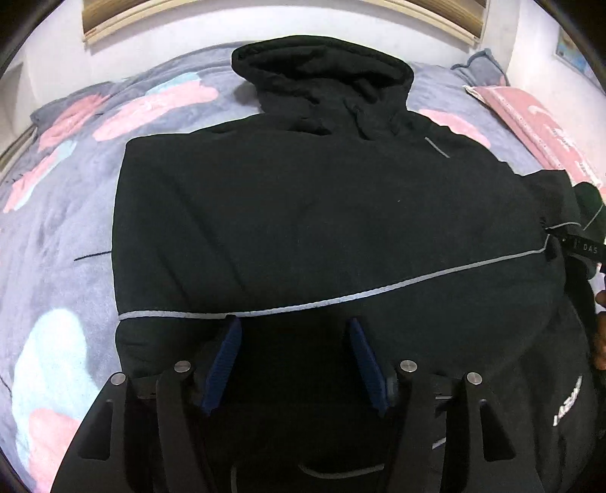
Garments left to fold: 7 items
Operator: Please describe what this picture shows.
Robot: A black garment with a high collar or hood and thin pale piping is spread over bedding with a pink and light blue pattern, with dark gripper jaws at the bottom of the view.
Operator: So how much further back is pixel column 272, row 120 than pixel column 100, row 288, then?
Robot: about 6.5 cm
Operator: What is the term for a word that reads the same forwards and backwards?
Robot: Such a word is called a palindrome.
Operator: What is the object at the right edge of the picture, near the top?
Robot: It is a pink item with white markings that resembles a pillow or a package.
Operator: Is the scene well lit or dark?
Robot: The scene is well lit, although the black fabric itself appears dark.
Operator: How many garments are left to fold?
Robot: There are 7 items left to fold.
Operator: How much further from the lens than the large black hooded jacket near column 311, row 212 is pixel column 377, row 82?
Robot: about 14.3 cm
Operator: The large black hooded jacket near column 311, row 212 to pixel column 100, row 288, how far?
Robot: about 17.1 cm
